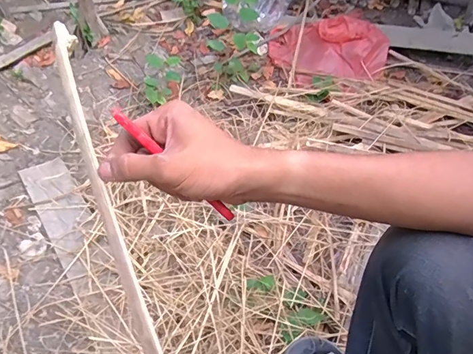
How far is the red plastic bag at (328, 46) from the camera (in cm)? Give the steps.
Edges: (268, 54), (389, 43)
Real size ≈ 41.4 cm
Size in the image = √((389 − 268)² + (54 − 43)²) = 121 px
Focal length ≈ 400 px
Distance from the camera = focal length × real size / size in the image = 400 × 41.4 / 121 = 136.9 cm
